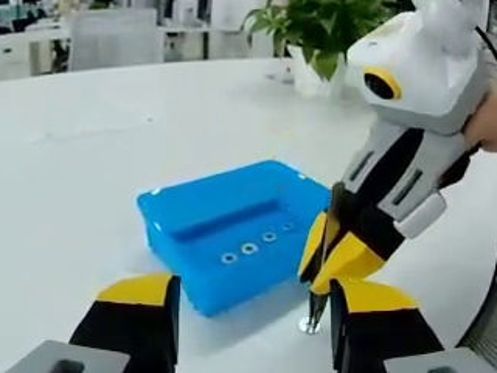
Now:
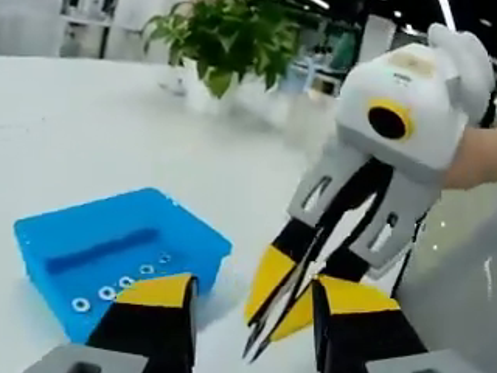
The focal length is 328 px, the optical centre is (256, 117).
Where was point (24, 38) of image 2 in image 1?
[124, 53]
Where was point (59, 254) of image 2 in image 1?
[183, 225]
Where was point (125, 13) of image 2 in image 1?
[220, 16]
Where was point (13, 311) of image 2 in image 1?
hidden
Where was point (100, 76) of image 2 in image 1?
[207, 74]
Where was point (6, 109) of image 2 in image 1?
[119, 111]
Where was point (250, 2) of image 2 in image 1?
out of view
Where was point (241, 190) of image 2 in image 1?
hidden
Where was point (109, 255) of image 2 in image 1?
[232, 226]
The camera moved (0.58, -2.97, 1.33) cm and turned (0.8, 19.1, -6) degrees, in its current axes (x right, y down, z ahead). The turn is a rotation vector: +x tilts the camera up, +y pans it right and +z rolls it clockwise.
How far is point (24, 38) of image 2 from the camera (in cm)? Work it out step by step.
Match in image 1: (124, 53)
Lens distortion: too large to triangulate
Estimated depth: about 129.4 cm
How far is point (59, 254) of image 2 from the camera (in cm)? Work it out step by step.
Match in image 1: (183, 225)
Lens distortion: too large to triangulate
Estimated depth: about 25.0 cm
